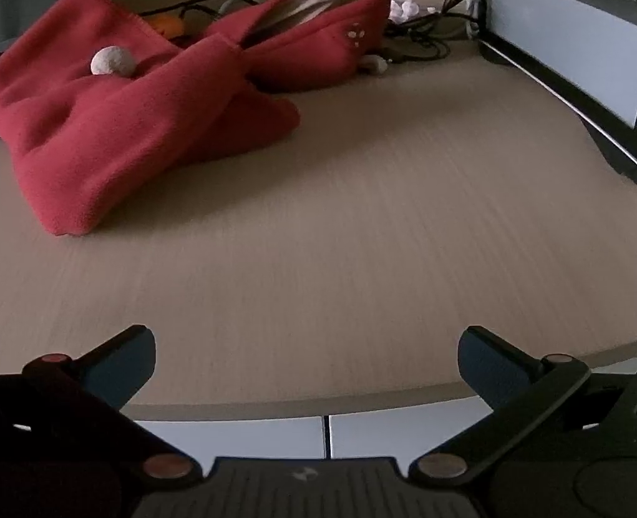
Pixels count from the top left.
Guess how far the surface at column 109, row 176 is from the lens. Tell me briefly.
Close to 27.8 centimeters.

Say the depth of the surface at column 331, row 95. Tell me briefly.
Roughly 46.3 centimeters.

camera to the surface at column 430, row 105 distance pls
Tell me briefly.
Estimated at 44.2 centimeters.

